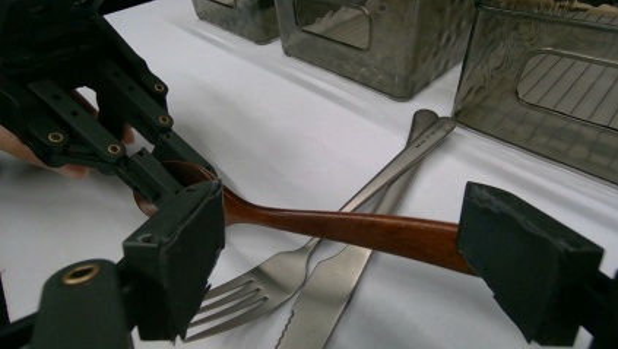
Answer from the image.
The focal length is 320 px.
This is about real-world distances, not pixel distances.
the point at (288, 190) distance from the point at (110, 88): 11.4 cm.
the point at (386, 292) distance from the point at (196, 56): 31.4 cm.
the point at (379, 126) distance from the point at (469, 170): 6.7 cm.
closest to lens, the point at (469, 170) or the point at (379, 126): The point at (469, 170).
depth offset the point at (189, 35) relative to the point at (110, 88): 21.3 cm.
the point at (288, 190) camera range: 19.0 cm.
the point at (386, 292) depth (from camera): 14.0 cm.
